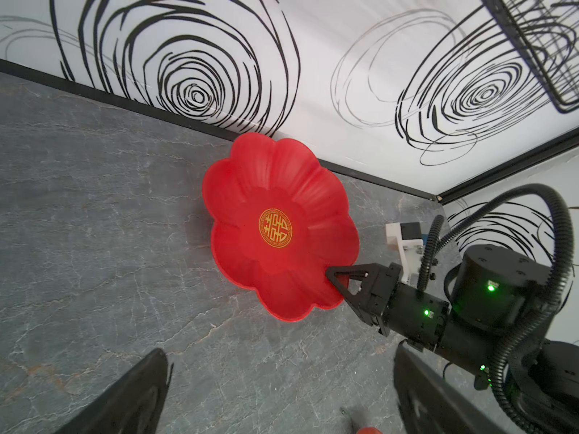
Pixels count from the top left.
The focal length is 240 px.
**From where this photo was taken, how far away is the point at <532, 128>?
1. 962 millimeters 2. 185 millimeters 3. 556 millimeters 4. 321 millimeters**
3

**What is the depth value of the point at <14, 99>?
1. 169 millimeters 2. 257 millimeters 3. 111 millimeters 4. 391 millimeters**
2

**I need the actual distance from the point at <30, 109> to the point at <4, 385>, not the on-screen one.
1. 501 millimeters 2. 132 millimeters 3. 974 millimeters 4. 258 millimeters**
4

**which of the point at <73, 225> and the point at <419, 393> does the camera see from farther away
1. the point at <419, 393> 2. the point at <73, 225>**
2

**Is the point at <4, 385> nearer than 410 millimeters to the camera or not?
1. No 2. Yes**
2

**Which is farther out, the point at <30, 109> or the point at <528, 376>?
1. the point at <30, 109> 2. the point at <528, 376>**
1

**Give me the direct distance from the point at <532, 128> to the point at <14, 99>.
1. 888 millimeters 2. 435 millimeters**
1

